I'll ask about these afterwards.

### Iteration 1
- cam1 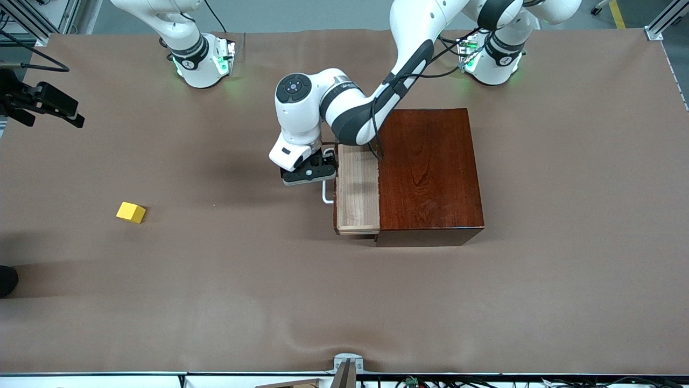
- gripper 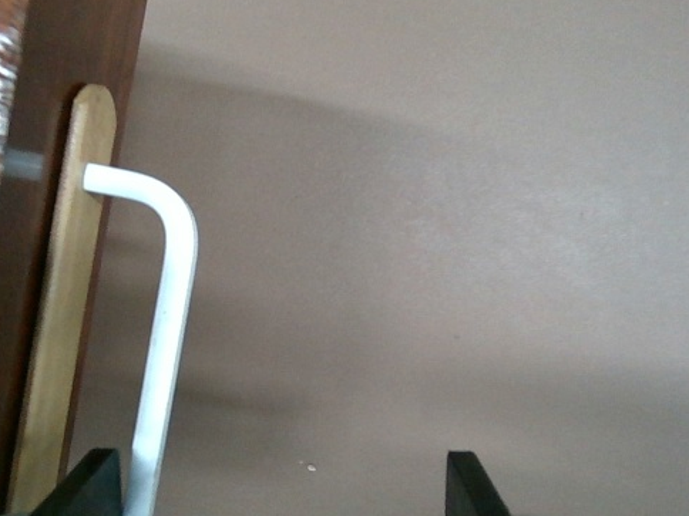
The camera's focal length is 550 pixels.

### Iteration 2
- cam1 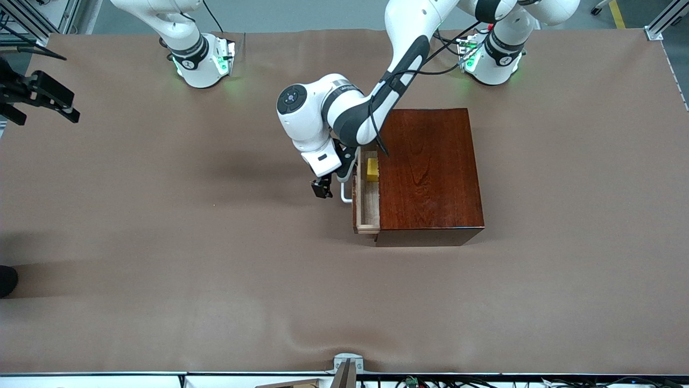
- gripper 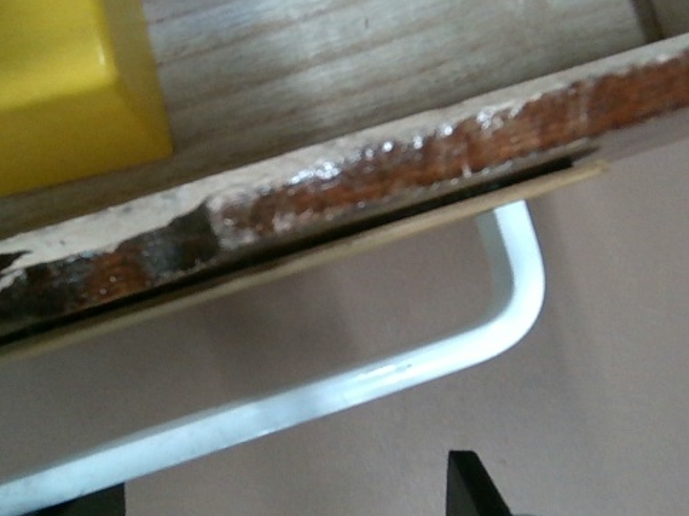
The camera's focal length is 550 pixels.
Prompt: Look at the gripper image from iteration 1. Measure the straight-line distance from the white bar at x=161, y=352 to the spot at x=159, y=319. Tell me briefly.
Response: Around 0.9 cm, point to point.

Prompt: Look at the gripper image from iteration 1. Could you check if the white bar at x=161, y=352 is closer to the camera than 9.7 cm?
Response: Nope.

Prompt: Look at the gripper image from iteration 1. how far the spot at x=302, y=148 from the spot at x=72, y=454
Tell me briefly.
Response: About 20.6 cm apart.

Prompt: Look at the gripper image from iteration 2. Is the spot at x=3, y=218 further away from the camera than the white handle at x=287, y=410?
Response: Yep.

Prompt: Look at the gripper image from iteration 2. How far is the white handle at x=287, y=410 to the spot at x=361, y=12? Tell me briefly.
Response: Estimated: 17.0 cm.

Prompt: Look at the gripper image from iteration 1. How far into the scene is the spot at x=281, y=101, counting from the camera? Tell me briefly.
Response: Somewhere near 29.6 cm.

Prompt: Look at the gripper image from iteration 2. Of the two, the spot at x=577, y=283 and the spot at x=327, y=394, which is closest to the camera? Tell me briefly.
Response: The closer one is the spot at x=327, y=394.

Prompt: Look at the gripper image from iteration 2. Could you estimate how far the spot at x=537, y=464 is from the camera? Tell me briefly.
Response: The camera is 27.0 cm from the spot at x=537, y=464.

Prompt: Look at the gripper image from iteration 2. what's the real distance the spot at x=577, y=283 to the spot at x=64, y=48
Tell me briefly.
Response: Straight line: 24.6 cm.

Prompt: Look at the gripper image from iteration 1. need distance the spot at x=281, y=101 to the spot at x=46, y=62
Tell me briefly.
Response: approx 18.1 cm

